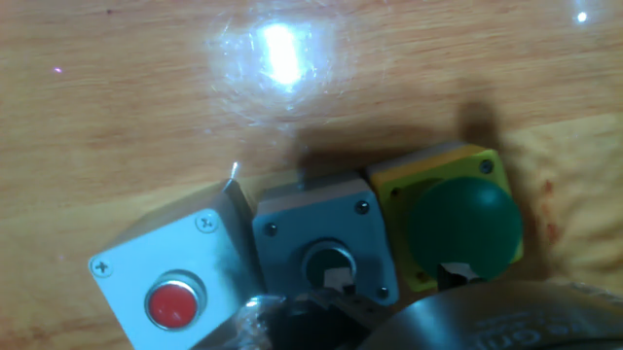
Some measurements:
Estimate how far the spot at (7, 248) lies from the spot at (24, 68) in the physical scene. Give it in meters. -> Roughly 0.126 m.
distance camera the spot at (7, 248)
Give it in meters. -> Roughly 0.310 m.
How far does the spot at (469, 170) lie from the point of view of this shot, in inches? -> Roughly 9.8 in.
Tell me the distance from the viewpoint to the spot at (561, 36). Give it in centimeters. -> Roughly 30.5 cm.
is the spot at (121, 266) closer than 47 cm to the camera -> Yes.
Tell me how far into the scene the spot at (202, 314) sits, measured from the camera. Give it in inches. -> Roughly 9.3 in.
